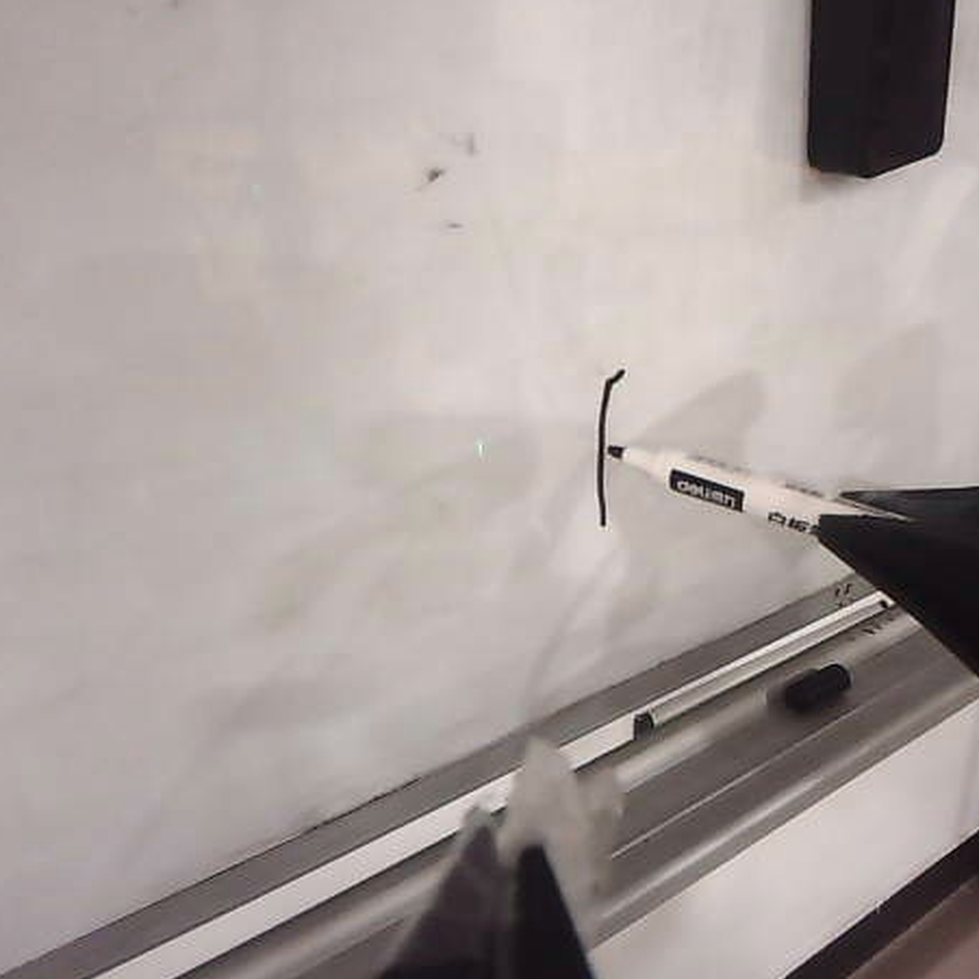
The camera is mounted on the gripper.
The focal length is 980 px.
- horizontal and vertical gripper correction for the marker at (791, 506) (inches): right 3.1, up 0.6
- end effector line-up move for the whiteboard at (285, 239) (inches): left 2.8, up 4.3
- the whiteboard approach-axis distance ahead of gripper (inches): 4.3
